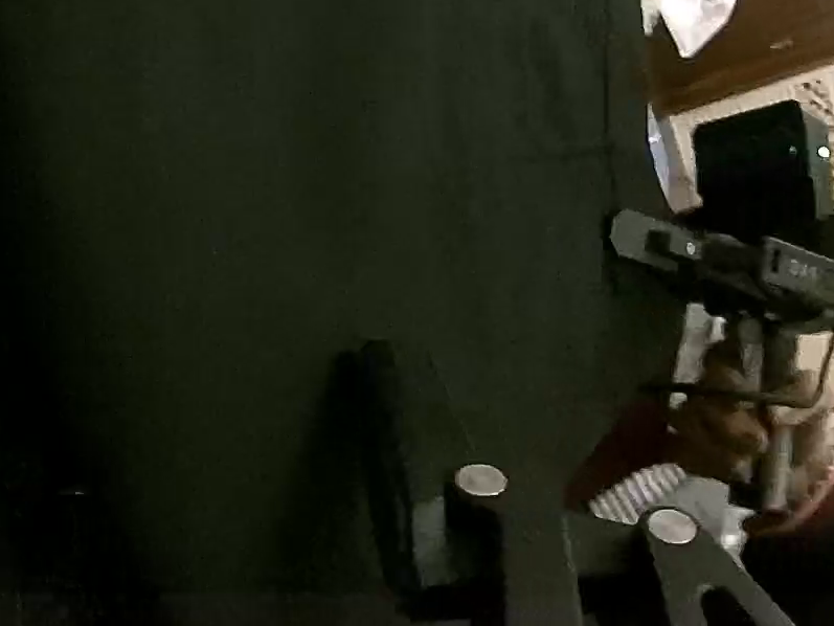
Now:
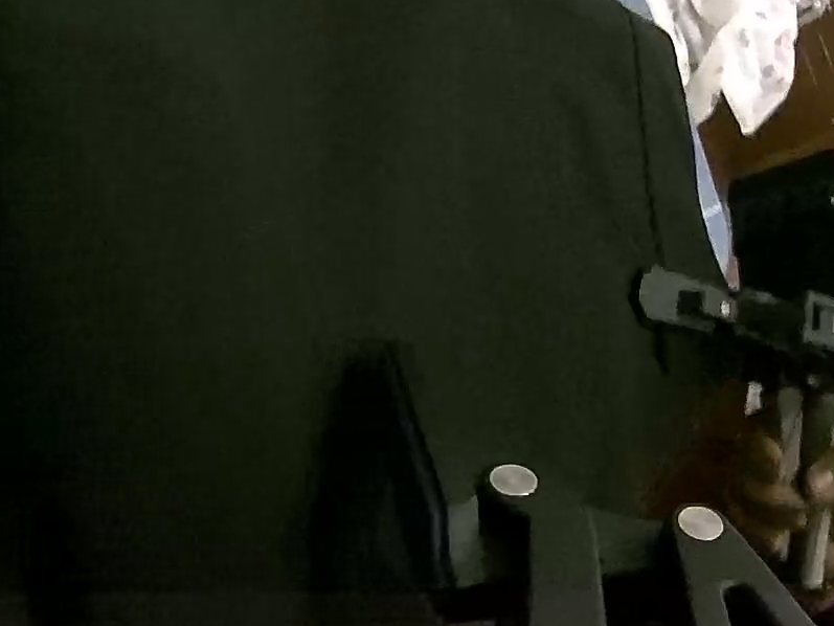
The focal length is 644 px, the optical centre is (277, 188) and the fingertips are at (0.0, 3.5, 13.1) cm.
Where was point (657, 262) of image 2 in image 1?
[621, 201]
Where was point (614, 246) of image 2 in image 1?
[578, 185]
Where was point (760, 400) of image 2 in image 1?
[722, 332]
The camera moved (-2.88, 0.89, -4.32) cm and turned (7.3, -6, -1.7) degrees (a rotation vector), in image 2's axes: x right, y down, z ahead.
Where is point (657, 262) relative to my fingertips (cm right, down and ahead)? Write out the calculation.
Same point in image 1: (621, 201)
Lens distortion: too large to triangulate
Depth ≈ 21.3 cm
Right of the camera ≈ 14.4 cm
Down from the camera ≈ 2.8 cm
From the fingertips = (right, down, depth) - fingertips = (14.4, 2.8, 21.3) - (0.0, 3.5, 13.1) = (14.4, -0.7, 8.2) cm
Would the fingertips close on that exact spot? no
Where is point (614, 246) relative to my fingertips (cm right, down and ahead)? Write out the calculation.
Same point in image 1: (578, 185)
Lens distortion: too large to triangulate
Depth ≈ 20.3 cm
Right of the camera ≈ 11.8 cm
Down from the camera ≈ 2.0 cm
From the fingertips = (right, down, depth) - fingertips = (11.8, 2.0, 20.3) - (0.0, 3.5, 13.1) = (11.8, -1.5, 7.2) cm
Would the fingertips close on that exact spot? no
